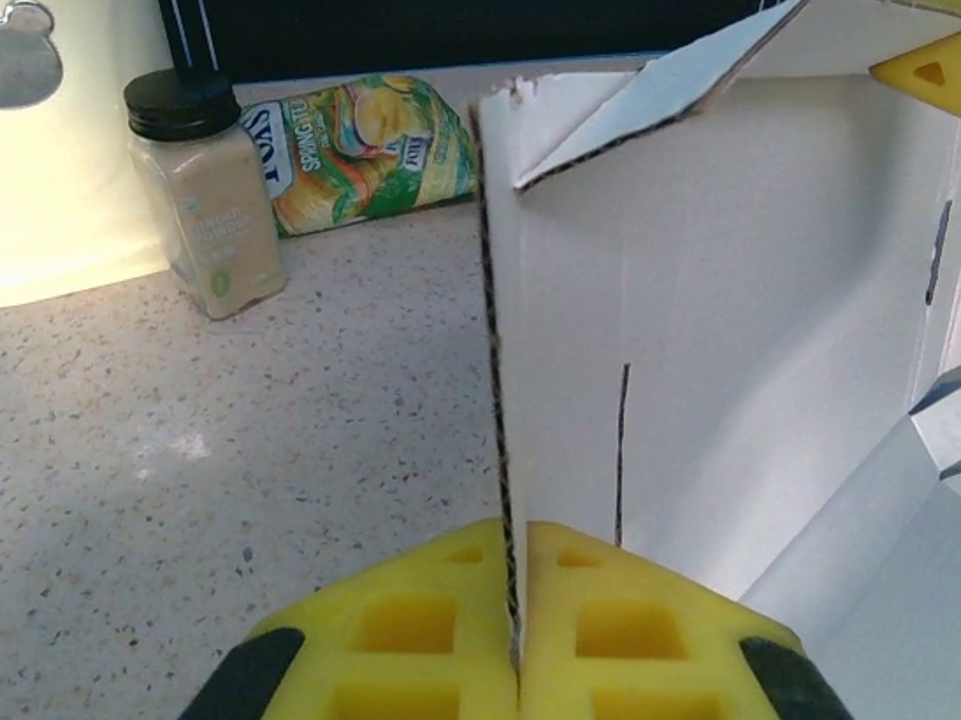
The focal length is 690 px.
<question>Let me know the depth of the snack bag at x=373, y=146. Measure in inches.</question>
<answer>Roughly 15.5 inches from the viewpoint.</answer>
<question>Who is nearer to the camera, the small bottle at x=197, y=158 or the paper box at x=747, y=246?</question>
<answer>Pretty sure it's the paper box.</answer>
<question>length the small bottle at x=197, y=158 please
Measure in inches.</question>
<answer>4.2 inches or so.</answer>
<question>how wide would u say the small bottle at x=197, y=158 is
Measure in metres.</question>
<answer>0.049 metres</answer>
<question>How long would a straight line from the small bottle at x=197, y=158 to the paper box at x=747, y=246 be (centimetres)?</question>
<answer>Approximately 22.9 centimetres.</answer>
